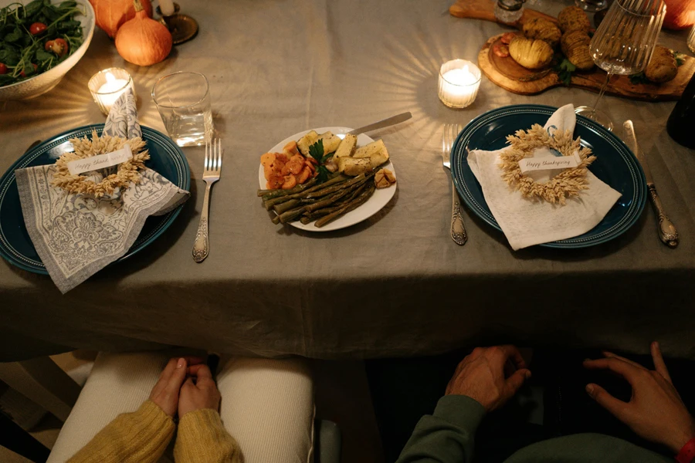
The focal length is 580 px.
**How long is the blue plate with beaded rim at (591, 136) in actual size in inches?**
11.3 inches.

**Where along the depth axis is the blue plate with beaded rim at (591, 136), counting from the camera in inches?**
33.9 inches.

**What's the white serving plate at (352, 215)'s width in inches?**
6.6 inches.

